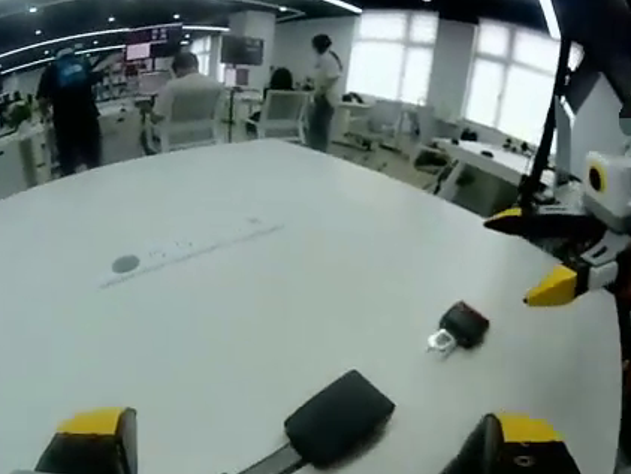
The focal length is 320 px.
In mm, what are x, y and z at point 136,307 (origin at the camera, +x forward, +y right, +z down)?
(303, -198, 75)

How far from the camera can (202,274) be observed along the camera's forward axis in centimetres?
37.5

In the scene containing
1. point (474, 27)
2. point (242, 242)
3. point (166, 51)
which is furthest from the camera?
point (474, 27)

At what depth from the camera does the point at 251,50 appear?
343.4cm

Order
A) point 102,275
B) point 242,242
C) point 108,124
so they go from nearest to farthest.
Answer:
point 102,275 < point 242,242 < point 108,124

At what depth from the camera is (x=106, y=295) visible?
31.1 cm

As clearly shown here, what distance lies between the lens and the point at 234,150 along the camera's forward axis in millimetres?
980

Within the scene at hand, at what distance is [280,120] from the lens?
296.0 cm

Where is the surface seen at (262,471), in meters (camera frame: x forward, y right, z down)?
(0.175, -0.036, 0.164)

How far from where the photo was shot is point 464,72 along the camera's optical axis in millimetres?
3813

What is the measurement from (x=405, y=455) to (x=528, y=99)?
4750 mm

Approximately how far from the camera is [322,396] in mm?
213

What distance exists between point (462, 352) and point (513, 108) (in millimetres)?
4577

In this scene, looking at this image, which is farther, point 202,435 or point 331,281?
point 331,281

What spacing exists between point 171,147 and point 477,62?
4.229m

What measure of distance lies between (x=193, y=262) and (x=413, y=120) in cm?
437.3

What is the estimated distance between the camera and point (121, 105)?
2502 mm

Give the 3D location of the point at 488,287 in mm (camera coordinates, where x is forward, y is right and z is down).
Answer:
(429, 266, 73)

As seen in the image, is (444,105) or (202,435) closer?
(202,435)

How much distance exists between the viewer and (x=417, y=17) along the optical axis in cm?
399.6

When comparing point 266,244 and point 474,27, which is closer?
point 266,244

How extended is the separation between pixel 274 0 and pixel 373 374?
624.2 cm

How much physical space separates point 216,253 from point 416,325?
27.8cm
